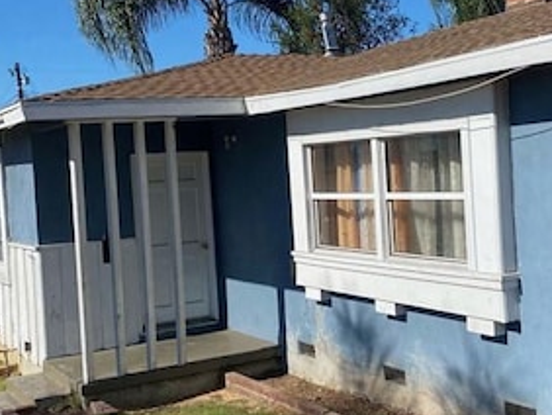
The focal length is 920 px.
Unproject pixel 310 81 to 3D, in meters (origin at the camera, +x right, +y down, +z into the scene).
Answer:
(0.34, -1.25, 9.06)

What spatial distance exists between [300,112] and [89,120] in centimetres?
202

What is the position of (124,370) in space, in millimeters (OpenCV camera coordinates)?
(-1531, 1656, 9489)

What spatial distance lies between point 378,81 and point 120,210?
445 cm

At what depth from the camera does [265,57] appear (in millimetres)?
13441

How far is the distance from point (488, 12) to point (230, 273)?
17259mm

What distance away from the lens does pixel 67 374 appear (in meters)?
9.73

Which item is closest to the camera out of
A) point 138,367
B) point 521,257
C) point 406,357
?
point 521,257

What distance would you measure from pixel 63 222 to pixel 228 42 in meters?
12.0

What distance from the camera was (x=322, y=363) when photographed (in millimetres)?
9369

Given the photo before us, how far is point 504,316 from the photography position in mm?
6548

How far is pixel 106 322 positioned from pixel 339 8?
15918 mm

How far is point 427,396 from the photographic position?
25.4 ft

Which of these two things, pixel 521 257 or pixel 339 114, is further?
pixel 339 114

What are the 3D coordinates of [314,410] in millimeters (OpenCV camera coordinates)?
(346, 1807, 8239)

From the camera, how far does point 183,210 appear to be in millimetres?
11235

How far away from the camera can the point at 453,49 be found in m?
7.06

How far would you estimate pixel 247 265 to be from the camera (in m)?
10.7

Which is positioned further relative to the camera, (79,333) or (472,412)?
(79,333)

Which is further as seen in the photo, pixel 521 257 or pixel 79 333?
pixel 79 333

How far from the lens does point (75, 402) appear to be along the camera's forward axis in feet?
30.5

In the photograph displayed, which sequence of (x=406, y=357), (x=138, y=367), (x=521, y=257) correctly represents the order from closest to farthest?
(x=521, y=257), (x=406, y=357), (x=138, y=367)

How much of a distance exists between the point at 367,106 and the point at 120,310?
3.27m
